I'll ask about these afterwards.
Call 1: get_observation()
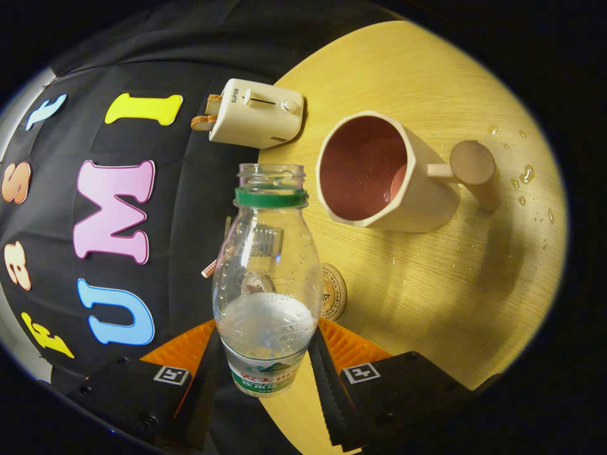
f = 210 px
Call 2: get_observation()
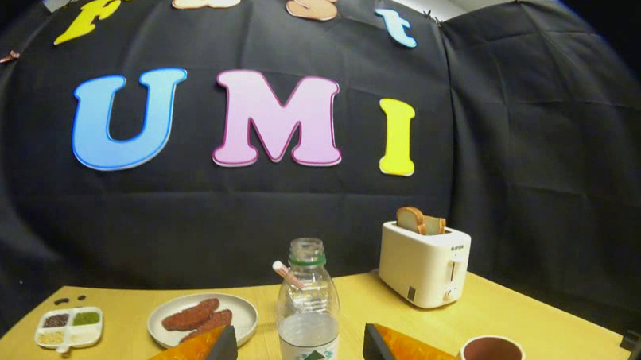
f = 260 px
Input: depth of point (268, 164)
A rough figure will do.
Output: 70 cm
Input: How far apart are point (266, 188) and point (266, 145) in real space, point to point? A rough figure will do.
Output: 14 cm
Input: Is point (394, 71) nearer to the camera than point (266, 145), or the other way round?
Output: Point (266, 145)
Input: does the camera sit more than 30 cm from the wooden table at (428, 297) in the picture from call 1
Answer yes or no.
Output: No
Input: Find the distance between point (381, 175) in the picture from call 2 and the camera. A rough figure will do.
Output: 86 cm
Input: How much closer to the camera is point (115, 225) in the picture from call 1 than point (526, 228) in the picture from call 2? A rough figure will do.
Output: 34 cm
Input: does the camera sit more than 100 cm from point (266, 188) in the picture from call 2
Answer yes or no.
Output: No
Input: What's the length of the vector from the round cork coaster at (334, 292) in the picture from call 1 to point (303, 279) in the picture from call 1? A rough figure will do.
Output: 19 cm
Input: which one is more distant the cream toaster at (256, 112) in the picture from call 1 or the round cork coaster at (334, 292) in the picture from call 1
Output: The cream toaster
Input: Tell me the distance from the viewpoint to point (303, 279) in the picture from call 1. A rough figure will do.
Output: 10 cm
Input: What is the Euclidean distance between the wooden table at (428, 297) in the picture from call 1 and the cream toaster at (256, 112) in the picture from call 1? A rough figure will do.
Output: 41 cm
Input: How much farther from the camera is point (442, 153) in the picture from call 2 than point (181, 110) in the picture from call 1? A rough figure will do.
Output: 47 cm
